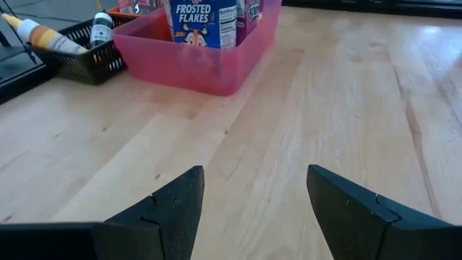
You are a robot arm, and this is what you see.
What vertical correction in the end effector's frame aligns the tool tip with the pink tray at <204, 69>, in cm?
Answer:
up 3.0
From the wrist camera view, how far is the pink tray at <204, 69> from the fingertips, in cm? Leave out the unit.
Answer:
20.6
